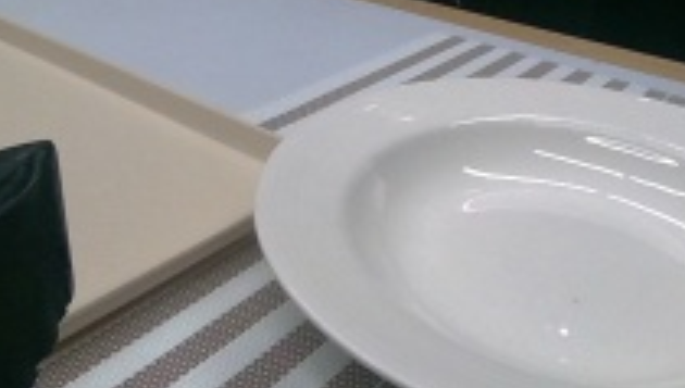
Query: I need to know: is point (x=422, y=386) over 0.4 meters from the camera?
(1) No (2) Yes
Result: (1)
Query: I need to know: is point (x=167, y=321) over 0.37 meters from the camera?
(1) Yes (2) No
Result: (2)
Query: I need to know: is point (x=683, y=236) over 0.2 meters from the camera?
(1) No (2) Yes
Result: (2)
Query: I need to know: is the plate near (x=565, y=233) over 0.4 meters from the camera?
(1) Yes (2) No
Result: (2)
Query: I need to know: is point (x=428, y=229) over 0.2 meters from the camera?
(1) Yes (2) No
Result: (1)
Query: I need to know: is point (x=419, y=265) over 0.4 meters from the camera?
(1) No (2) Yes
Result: (1)
